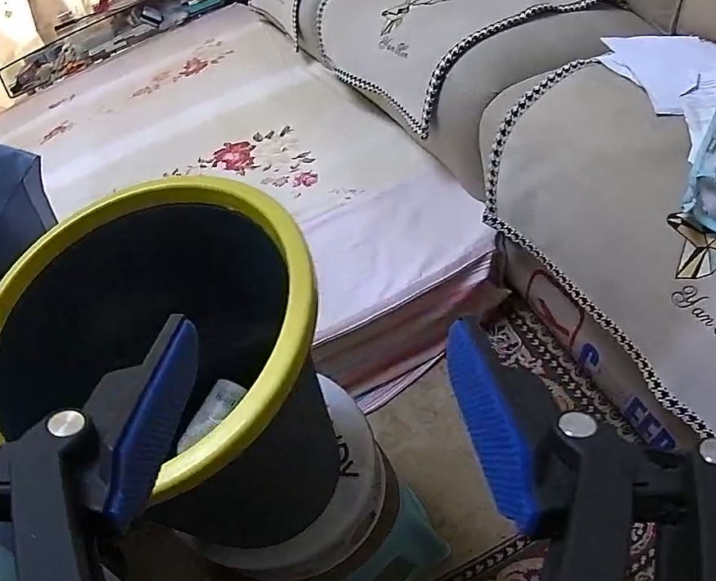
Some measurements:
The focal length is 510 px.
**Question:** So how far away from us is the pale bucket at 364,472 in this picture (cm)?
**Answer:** 45 centimeters

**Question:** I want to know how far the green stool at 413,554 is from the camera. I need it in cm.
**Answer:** 59 centimeters

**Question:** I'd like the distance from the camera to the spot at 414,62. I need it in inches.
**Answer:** 35 inches

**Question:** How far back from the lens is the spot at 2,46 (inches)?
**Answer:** 80 inches

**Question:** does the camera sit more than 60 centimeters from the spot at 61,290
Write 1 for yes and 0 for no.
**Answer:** 0

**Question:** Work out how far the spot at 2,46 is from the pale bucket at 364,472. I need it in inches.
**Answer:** 116 inches

